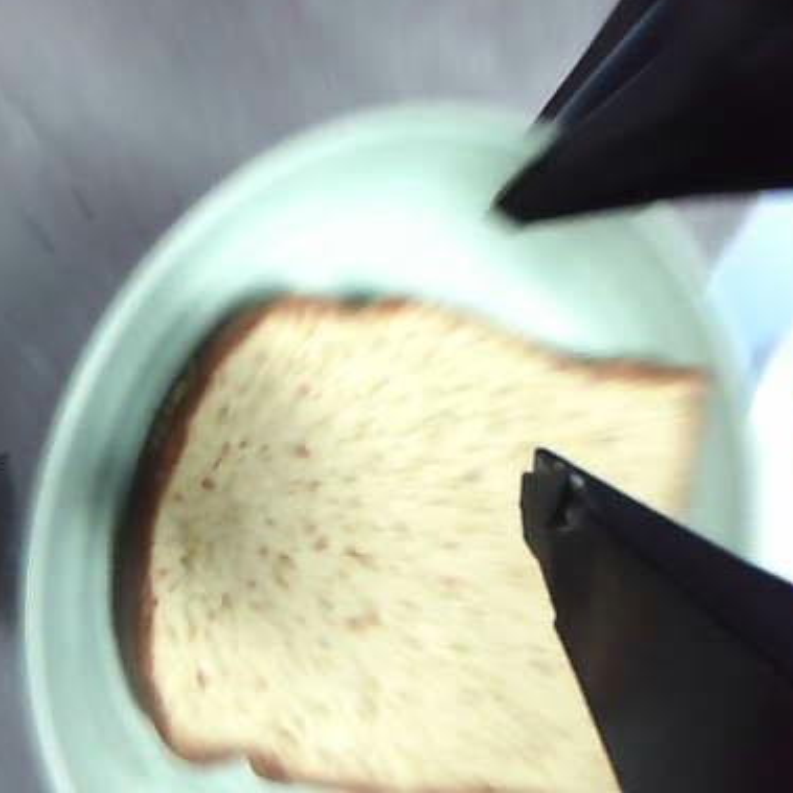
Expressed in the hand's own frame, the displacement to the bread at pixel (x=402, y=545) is 29 millimetres to the right, 60 millimetres down and 79 millimetres forward.
